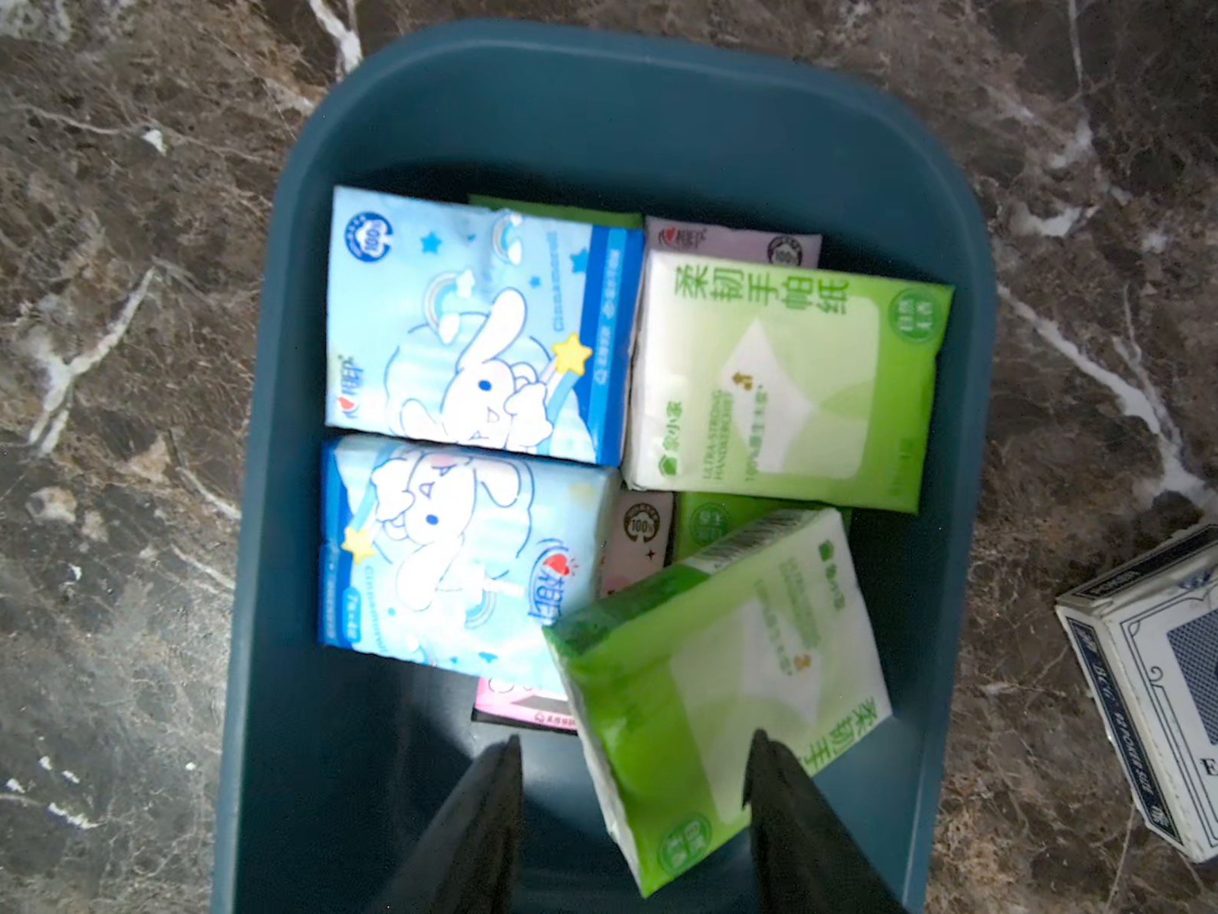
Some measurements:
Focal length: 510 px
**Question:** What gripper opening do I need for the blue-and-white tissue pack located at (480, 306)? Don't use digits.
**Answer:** Seven centimetres.

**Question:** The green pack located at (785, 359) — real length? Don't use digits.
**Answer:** Seven centimetres.

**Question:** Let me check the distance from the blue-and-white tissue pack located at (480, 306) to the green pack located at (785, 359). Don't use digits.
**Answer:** Seven centimetres.

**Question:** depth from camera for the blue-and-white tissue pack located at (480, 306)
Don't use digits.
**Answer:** Twelve centimetres.

